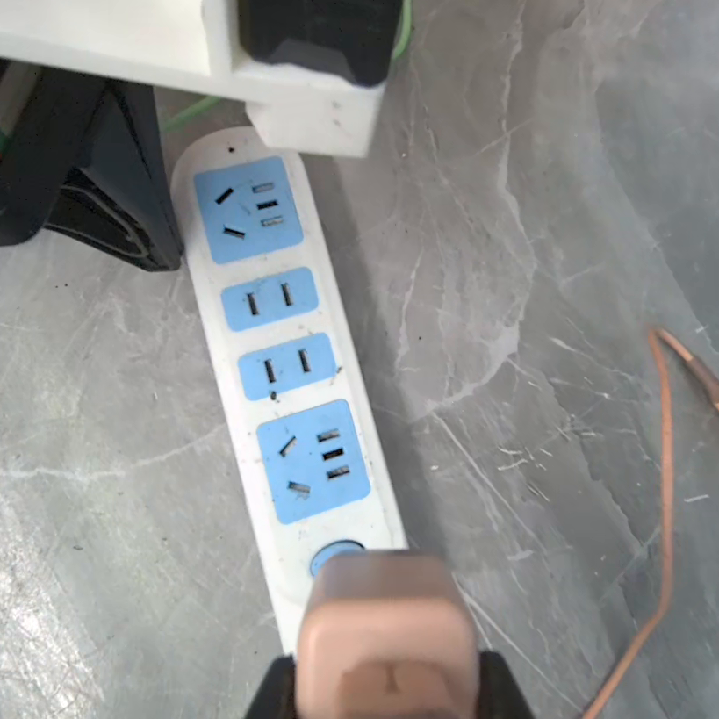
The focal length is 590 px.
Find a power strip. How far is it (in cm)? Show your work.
Position in the image: (265, 285)
Opposite edges: (222, 399), (357, 365)
Apparent size = √((357 - 222)² + (399 - 365)²) = 139 px
True size ≈ 5.0 cm
Depth = focal length × true size / apparent size = 590 × 5.0 / 139 = 21.2 cm
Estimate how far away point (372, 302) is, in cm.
25.3
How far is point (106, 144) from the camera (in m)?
0.151
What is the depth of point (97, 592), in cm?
22.2
